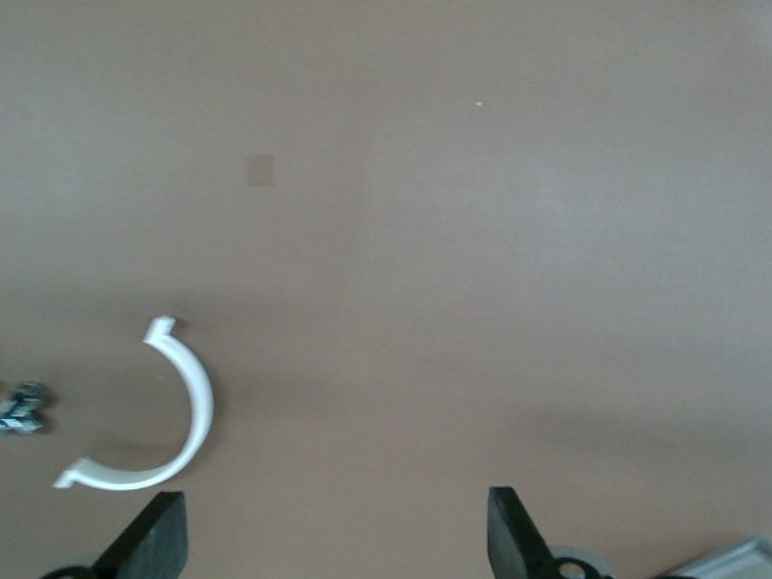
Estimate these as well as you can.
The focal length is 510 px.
Q1. How far the fingers are from the white curved strip? Use a full sentence.
A1. Distance from the claw tips to the white curved strip is estimated at 44.0 centimetres.

